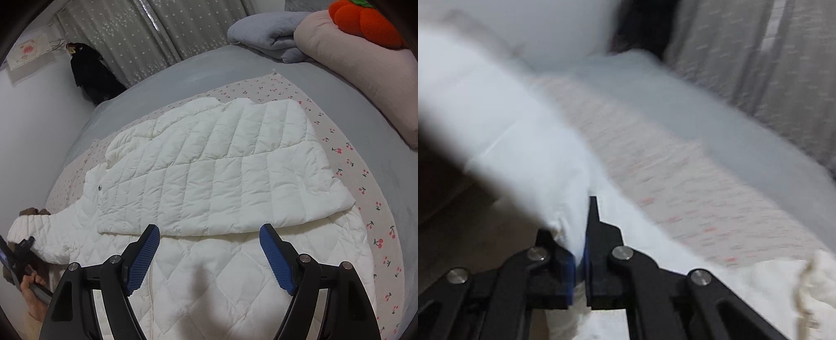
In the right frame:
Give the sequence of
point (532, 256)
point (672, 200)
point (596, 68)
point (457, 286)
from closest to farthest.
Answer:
point (457, 286), point (532, 256), point (672, 200), point (596, 68)

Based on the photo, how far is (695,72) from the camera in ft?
6.36

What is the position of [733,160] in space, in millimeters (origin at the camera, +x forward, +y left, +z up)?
(693, -311, 20)

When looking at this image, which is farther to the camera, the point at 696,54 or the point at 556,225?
the point at 696,54

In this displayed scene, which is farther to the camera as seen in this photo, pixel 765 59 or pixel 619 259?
pixel 765 59

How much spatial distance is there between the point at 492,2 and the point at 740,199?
1.18m

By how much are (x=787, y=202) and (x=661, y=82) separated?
30.45 inches

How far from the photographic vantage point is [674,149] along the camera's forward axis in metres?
0.58

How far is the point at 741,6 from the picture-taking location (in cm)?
152.8

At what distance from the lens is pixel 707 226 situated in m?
0.39

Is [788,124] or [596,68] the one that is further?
[788,124]

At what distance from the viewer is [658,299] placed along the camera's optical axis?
0.07m

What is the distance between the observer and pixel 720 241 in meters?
0.38

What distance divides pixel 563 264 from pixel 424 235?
22.7cm

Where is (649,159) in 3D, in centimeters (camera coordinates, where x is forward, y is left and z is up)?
(49.8, -4.3, 2.1)

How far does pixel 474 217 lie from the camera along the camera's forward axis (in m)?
0.24

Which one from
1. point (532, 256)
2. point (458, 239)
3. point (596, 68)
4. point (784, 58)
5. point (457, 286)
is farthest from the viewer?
point (784, 58)

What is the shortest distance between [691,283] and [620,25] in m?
1.97

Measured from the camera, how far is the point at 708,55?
1840 mm

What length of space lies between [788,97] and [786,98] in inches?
0.93

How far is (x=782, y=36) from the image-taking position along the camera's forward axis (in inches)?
61.15

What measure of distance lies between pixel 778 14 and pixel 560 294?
86.93 inches

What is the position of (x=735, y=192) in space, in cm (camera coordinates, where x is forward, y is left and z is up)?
(53.0, -24.2, -5.3)
